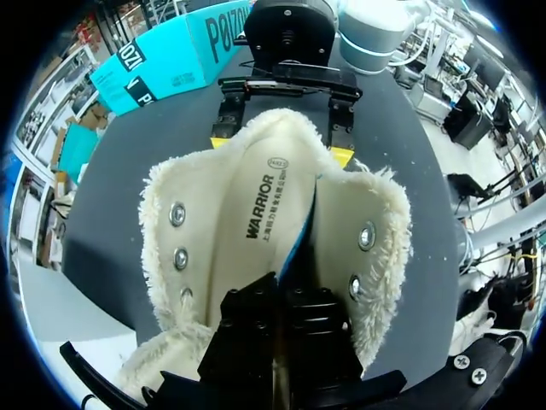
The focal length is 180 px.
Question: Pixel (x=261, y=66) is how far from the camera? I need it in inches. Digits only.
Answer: 5.5

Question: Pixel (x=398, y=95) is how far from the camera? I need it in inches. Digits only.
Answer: 9.7

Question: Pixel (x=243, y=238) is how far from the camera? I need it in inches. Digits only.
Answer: 4.8

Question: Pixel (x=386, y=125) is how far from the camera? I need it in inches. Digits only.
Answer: 8.2

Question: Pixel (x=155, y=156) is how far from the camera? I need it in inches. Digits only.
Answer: 7.6

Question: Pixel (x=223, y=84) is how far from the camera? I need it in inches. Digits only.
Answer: 5.7

